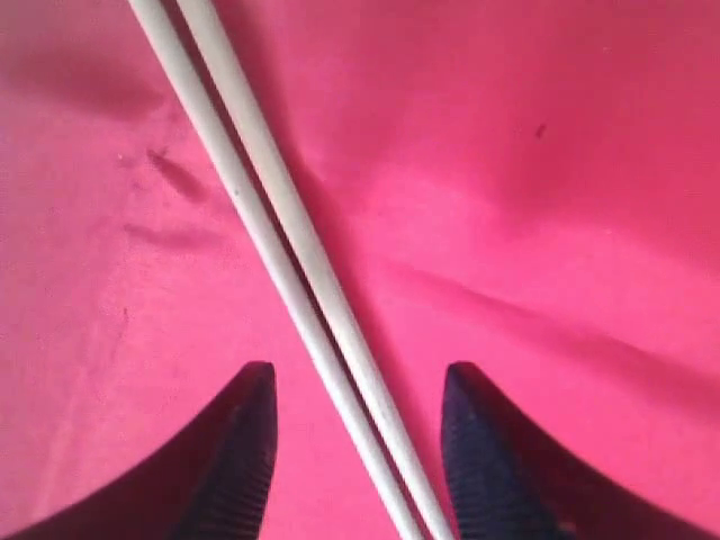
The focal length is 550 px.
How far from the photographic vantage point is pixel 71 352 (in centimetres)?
14.6

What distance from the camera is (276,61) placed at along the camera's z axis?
12.8 cm

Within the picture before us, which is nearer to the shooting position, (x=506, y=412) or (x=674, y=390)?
(x=506, y=412)

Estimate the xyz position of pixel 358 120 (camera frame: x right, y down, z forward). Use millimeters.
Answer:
(0, -30, 133)

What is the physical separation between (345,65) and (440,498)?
0.405 feet

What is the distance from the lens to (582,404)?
15.4cm

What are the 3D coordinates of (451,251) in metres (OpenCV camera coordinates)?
(0.024, 0.001, 0.142)

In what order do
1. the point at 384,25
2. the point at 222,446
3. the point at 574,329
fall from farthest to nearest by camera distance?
1. the point at 574,329
2. the point at 384,25
3. the point at 222,446

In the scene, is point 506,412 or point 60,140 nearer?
point 506,412

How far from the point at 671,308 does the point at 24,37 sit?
0.560 ft

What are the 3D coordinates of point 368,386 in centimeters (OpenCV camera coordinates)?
(0.3, 3.7, 14.9)

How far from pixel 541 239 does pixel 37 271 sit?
5.00 inches

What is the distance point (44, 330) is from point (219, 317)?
0.045m

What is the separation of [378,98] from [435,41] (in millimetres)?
18

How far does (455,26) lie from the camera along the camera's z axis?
0.128 m

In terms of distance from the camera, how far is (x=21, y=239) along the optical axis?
13.7cm

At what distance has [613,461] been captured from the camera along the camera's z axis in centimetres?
15.9

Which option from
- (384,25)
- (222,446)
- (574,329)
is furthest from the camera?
(574,329)

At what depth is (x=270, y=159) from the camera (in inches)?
5.18

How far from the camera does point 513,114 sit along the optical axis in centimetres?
13.3

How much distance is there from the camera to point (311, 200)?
137 mm

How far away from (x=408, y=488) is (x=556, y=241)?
8.2 centimetres

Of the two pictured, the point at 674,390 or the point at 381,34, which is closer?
the point at 381,34
